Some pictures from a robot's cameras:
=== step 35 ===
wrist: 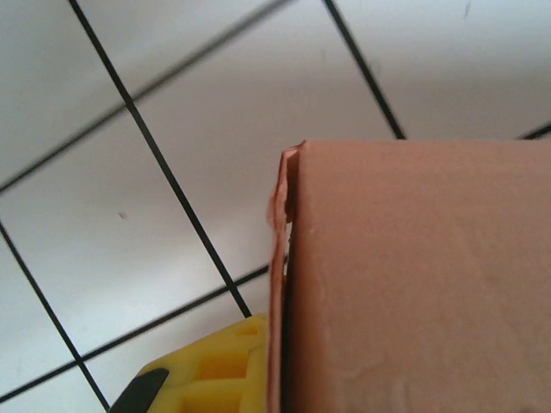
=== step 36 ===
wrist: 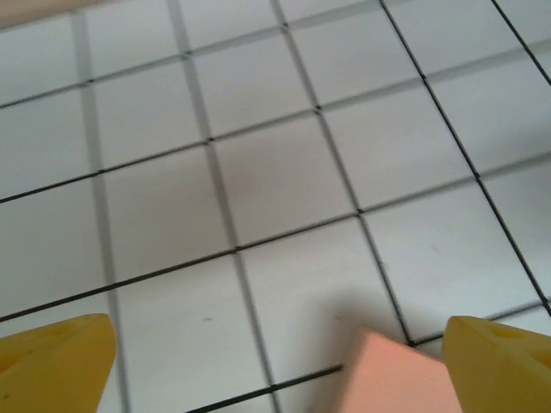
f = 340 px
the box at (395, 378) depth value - 22.3cm
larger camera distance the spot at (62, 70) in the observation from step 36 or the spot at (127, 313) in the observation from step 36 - the spot at (62, 70) in the observation from step 36
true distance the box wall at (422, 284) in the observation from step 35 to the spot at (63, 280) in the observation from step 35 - 18.6cm
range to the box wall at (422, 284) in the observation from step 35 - 5.8cm
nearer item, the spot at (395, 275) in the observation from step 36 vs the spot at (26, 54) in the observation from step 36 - the spot at (395, 275) in the observation from step 36
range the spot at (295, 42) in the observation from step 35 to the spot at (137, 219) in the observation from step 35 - 11.1cm
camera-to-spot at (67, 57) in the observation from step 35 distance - 16.2cm
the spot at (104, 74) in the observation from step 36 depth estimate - 32.8cm
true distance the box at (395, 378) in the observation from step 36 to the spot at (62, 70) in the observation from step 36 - 39.7cm
